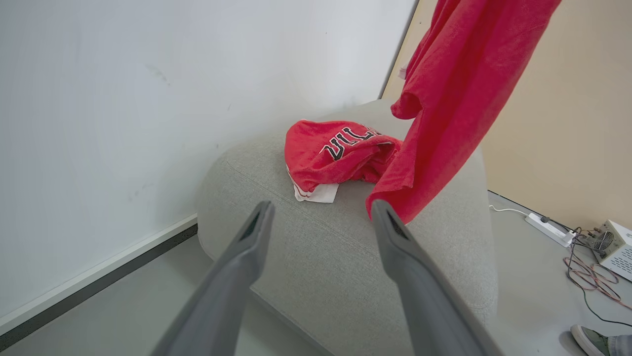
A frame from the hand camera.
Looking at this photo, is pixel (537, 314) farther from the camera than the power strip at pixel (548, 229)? No
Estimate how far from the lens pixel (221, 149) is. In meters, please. Looks like 0.631 m.
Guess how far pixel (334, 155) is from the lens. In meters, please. The camera is 0.374 m from pixel (334, 155).
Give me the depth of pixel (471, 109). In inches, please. Depth: 10.1 in.
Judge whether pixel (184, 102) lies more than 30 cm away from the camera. Yes
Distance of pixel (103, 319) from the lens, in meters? Approximately 0.464 m.
